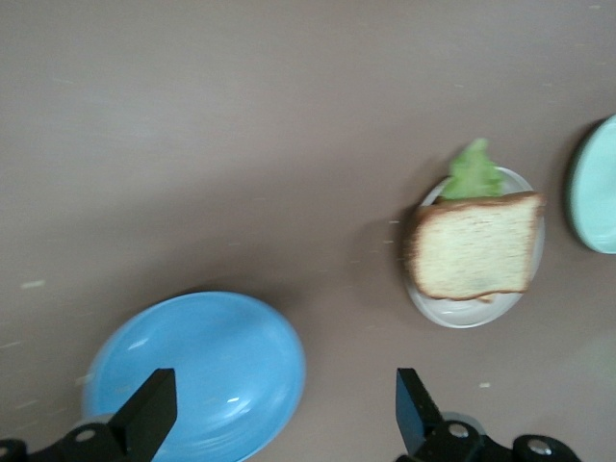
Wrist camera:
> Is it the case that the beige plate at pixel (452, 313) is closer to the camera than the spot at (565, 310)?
Yes.
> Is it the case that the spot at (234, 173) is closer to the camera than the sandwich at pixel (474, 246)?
Yes.
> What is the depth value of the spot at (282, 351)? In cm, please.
Approximately 39.8 cm.
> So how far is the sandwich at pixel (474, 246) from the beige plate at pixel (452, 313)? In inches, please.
Roughly 3.6 in in a straight line.
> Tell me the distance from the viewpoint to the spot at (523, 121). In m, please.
Roughly 0.463 m from the viewpoint.
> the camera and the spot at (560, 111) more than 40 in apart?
No.
